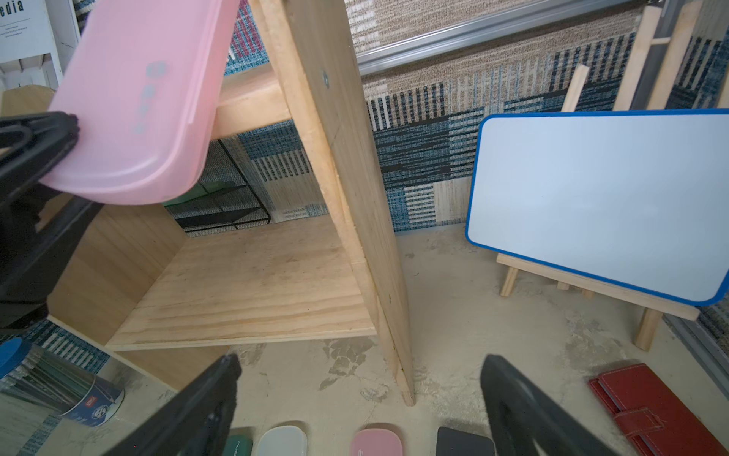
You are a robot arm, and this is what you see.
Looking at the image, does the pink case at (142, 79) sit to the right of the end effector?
No.
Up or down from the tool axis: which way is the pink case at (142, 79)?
up
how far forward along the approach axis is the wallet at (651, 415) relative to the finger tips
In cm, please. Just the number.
12.0
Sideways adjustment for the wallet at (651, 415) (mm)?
right by 348
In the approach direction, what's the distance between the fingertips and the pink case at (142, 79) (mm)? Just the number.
87
